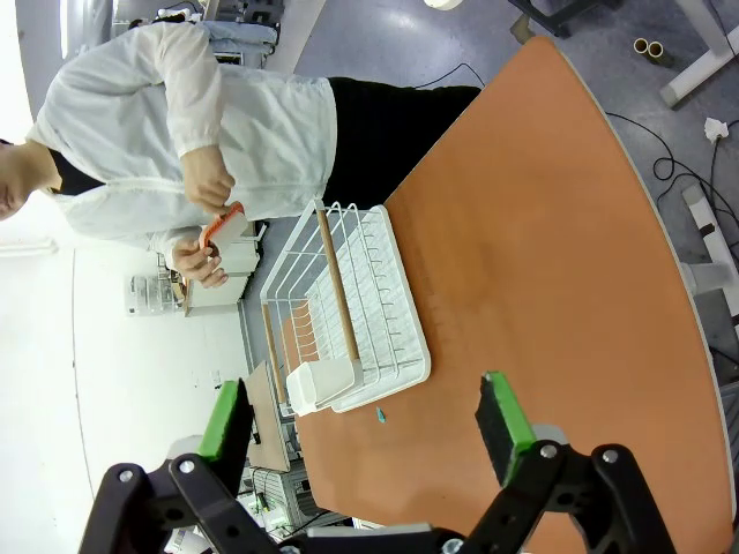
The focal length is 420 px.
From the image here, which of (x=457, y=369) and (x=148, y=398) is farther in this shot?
(x=148, y=398)

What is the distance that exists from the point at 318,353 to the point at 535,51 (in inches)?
34.58

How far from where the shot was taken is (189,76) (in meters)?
0.571

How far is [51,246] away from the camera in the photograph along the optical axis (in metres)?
4.152

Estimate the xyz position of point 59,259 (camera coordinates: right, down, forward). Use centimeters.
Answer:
(-394.6, -32.8, 426.4)

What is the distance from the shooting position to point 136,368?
4389 mm

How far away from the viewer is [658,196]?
0.954m

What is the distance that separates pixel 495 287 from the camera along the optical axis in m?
0.526

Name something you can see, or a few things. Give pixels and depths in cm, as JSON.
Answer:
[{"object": "table", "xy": [543, 289], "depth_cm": 45.6}, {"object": "basket", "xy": [346, 312], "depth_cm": 60.4}]

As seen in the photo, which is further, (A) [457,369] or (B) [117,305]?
(B) [117,305]

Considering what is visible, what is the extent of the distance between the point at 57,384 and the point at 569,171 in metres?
5.182

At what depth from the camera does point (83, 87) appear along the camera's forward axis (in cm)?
55.2

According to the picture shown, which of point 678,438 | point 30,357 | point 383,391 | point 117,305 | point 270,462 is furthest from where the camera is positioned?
point 117,305

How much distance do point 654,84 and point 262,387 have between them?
7.459ft

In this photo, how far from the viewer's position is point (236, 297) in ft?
17.724

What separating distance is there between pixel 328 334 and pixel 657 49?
1235mm

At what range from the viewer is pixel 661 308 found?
328 mm

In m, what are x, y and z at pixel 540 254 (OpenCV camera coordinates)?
(0.198, -0.035, 0.458)
